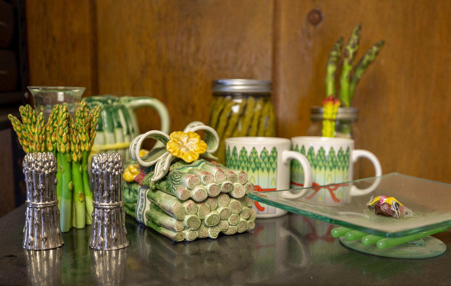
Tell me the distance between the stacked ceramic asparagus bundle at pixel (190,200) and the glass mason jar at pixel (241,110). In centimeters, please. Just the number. 19.9
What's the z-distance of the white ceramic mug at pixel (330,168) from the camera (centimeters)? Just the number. 76.1
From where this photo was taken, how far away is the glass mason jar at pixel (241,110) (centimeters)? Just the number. 80.7
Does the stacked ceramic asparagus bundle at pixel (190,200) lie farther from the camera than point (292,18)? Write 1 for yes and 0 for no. 0
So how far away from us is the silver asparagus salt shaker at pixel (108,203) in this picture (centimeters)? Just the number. 61.9
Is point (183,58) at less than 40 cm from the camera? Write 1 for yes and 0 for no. 0
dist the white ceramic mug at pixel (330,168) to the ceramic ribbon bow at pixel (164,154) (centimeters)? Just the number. 20.8
